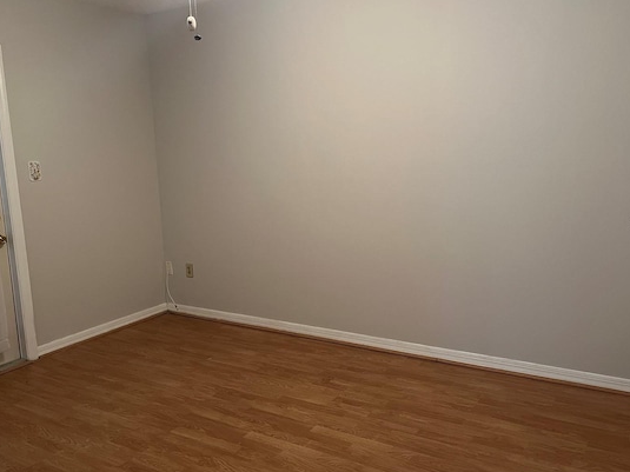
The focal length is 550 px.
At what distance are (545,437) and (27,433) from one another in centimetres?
256

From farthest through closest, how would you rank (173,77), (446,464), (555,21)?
(173,77)
(555,21)
(446,464)

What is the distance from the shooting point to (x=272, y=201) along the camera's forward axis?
406cm

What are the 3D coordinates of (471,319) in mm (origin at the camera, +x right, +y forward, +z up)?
(963, 3420, -513)

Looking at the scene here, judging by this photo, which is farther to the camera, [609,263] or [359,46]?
[359,46]

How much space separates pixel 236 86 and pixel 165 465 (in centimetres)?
268

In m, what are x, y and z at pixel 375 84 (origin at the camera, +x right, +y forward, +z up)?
(0.38, 3.48, 0.97)

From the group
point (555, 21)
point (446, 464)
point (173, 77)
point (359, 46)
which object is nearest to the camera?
point (446, 464)

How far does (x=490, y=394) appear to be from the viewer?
3.05 m

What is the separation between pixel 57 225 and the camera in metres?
3.91

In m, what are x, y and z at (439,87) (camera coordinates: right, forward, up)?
(0.74, 3.28, 0.89)

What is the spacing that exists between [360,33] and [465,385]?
224 cm

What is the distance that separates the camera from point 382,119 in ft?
11.5

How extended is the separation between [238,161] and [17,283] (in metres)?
1.77

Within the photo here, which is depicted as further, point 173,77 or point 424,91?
point 173,77

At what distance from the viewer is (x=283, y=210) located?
4030 millimetres

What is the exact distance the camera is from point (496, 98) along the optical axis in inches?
123

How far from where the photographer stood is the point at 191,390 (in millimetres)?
3256

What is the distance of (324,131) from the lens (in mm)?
3736

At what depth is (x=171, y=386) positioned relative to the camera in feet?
10.9

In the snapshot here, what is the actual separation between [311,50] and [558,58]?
1556mm

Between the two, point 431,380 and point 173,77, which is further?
point 173,77

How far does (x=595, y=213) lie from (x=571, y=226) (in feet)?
0.44
